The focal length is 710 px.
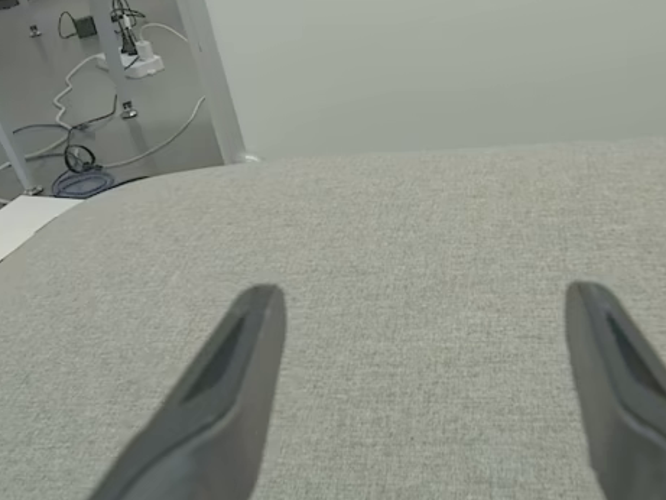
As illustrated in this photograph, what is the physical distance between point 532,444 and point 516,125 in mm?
503

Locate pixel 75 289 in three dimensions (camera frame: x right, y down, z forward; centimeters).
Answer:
(-13.9, 2.1, 39.5)

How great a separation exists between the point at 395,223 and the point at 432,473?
16.4cm

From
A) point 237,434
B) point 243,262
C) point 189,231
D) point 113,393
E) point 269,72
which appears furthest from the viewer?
point 269,72

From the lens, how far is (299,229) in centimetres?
39.0

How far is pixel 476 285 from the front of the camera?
12.27 inches

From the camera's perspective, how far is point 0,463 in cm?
29.1

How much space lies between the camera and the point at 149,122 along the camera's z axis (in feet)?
5.54

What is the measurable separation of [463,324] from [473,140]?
1.473ft

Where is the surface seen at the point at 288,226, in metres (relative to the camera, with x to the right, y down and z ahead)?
(-0.024, -0.014, 0.396)

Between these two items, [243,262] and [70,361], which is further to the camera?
[243,262]

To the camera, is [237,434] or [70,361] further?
[70,361]

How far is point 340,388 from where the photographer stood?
27.8 cm

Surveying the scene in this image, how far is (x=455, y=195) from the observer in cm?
38.9

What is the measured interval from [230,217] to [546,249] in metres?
0.19

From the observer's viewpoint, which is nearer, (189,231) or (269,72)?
(189,231)

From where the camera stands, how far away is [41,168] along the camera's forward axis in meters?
1.56

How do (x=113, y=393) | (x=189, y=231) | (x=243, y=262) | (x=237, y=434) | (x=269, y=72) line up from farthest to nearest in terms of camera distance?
(x=269, y=72) → (x=189, y=231) → (x=243, y=262) → (x=113, y=393) → (x=237, y=434)

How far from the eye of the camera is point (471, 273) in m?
0.32

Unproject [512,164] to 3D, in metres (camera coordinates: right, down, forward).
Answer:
(0.110, -0.053, 0.420)

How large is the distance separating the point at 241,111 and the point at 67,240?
0.34 metres

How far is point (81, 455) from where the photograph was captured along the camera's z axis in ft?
0.93

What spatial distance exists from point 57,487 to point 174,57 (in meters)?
1.93
